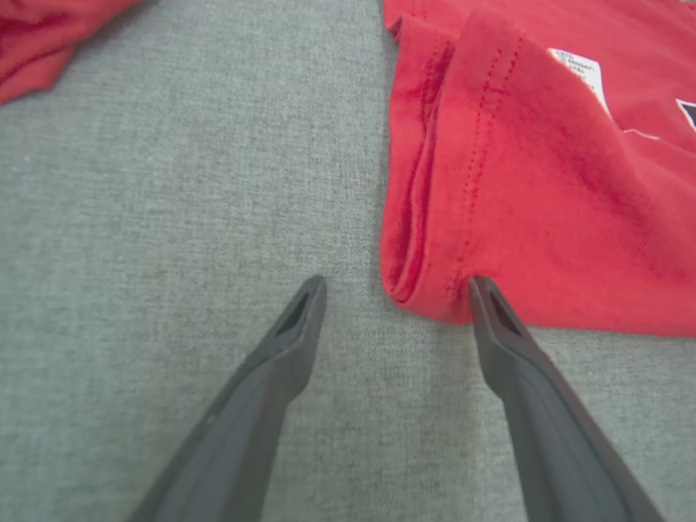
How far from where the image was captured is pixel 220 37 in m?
0.12

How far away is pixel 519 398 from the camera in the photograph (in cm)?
6.9

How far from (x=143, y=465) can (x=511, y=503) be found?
0.292 feet

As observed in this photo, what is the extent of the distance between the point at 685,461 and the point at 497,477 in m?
0.07

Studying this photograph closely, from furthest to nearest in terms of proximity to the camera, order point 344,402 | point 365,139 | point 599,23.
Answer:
point 599,23, point 365,139, point 344,402

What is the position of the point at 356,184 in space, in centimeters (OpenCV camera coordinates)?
(0.2, -2.3, 10.9)

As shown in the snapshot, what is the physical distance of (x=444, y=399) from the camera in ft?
0.31

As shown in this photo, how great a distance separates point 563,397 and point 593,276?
0.208ft

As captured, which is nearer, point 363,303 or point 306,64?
point 363,303

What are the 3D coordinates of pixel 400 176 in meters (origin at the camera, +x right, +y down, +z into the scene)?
(0.016, -0.026, 0.110)

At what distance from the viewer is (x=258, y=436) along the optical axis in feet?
0.22

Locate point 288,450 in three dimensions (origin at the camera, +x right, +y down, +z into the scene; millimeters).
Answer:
(-14, 45, 88)

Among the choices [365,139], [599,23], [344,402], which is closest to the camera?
[344,402]

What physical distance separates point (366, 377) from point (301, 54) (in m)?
0.11

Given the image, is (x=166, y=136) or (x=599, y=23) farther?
(x=599, y=23)

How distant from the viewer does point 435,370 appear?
0.10 m

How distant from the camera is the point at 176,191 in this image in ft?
0.33

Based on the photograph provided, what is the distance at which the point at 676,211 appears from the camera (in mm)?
109

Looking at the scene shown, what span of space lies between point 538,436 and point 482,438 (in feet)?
0.12

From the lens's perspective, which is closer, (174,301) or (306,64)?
(174,301)

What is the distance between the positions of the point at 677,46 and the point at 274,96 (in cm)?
22.4

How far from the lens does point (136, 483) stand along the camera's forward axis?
0.272 ft

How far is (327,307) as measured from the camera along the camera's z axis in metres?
0.10
